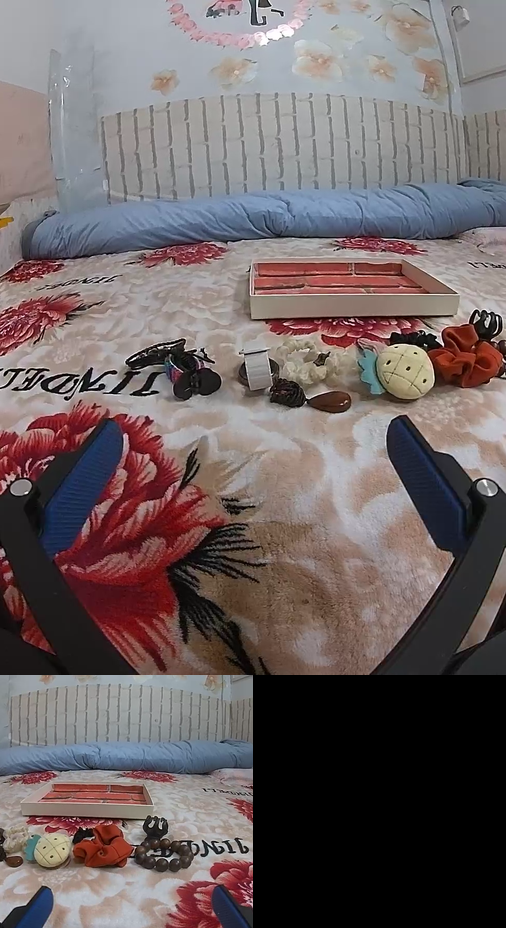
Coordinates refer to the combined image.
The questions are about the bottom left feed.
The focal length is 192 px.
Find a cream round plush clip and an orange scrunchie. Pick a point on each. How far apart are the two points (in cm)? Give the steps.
Cream round plush clip: pixel (53, 854), depth ≈ 25.3 cm
Orange scrunchie: pixel (104, 850), depth ≈ 25.9 cm
Offset across the image ≈ 7.3 cm
Depth offset = 25.9 − 25.3 = 0.6 cm
Distance = √(offset across the image² + depth offset²) = √(7.3² + 0.6²) = 7.3 cm
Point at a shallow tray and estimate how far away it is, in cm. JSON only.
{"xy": [84, 811], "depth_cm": 43.2}
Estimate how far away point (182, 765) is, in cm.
101.2
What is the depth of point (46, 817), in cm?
43.8
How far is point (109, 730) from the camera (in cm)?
130.9
